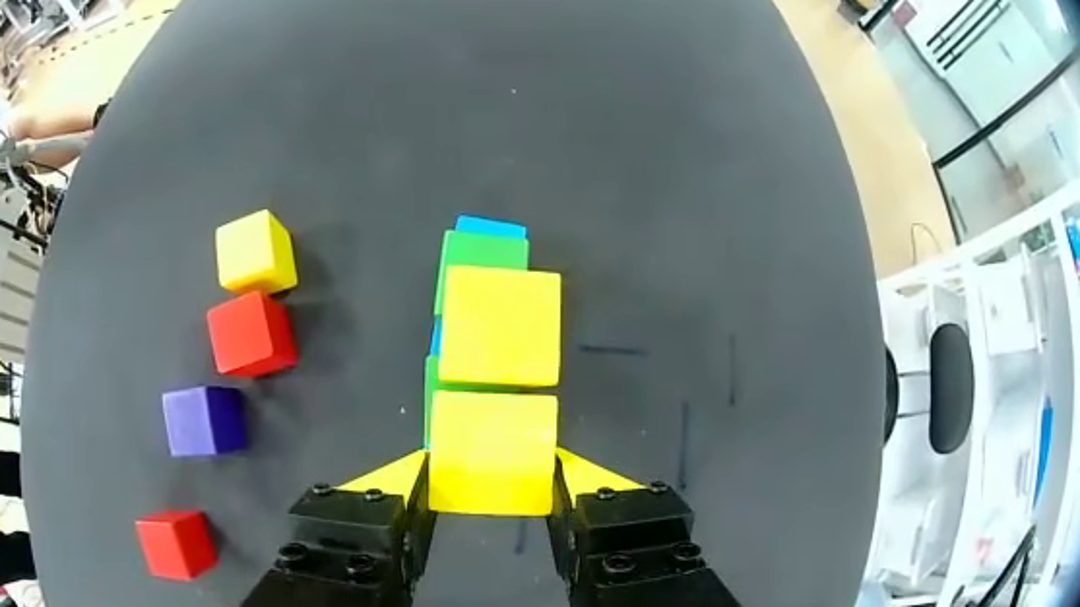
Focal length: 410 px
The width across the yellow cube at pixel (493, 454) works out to one inch.
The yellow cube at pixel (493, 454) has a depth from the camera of four inches.
